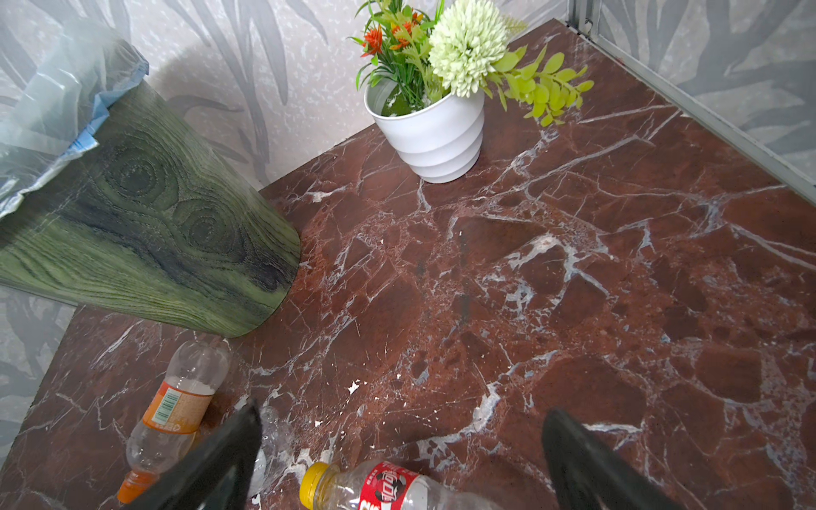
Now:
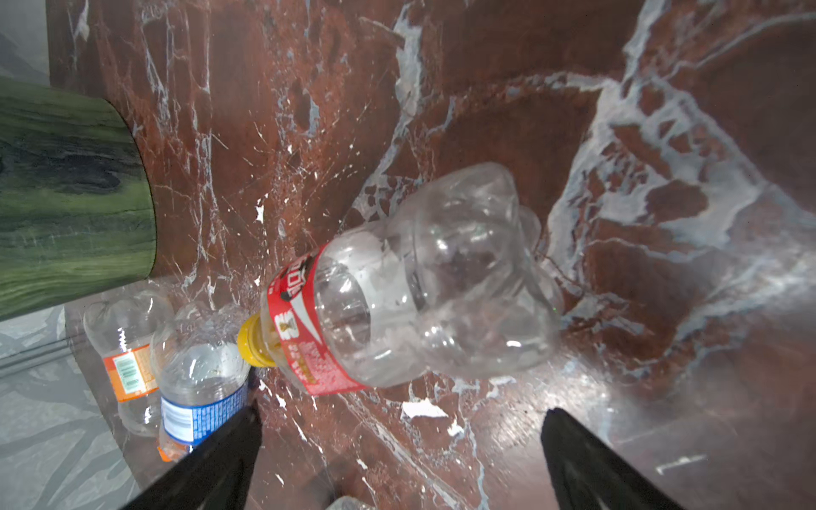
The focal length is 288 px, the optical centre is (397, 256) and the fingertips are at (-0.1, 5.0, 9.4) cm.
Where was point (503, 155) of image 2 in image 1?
[512, 494]
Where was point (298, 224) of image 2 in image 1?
[374, 418]
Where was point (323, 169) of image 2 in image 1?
[411, 406]
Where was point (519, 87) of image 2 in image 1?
[532, 470]
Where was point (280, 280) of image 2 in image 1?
[377, 481]
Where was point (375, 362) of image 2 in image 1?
out of view
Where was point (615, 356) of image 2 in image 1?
out of view
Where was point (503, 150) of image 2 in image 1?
[513, 492]
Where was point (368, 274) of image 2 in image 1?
out of view
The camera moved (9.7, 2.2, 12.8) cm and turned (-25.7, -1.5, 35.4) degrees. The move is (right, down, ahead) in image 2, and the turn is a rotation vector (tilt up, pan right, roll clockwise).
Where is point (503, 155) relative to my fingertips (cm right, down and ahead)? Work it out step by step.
Match in image 1: (512, 494)
Lens distortion: small, but non-square pixels can throw off triangulation
Depth ≈ 11.4 cm
Right of the camera ≈ 4.2 cm
Down from the camera ≈ -3.8 cm
Offset = (right, down, depth) - fingertips = (4.2, -3.8, 11.4) - (-0.1, 5.0, 9.4) = (4.3, -8.8, 2.0) cm
Would closing now pinch that exact spot? no
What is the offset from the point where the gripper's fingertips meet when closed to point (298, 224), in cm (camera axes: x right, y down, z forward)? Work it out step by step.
Match in image 1: (374, 418)
Lens distortion: small
Without the rotation = (374, 418) rotated by (25.7, 1.5, -35.4) degrees = (433, 265)
Shift in x = 433 - 298 = 135 px
Pixels from centre = 433 - 397 = 36 px
Depth = (focal length · move right - pixels from centre · move ahead) / shift = (288 · 9.7 - 36 · 12.8) / 135 = (2793.6 - 460.8) / 135 = 2332.8 / 135 = 17.3 cm
Right of the camera = (x - centre x) · depth / focal length = (298 - 397) · 17.3 / 288 = -5.9 cm
Down from the camera = (y - centre y) · depth / focal length = (224 - 256) · 17.3 / 288 = -1.9 cm
Offset = (right, down, depth) - fingertips = (-5.9, -1.9, 17.3) - (-0.1, 5.0, 9.4) = (-5.8, -6.9, 7.9) cm
Would closing now pinch that exact spot? no
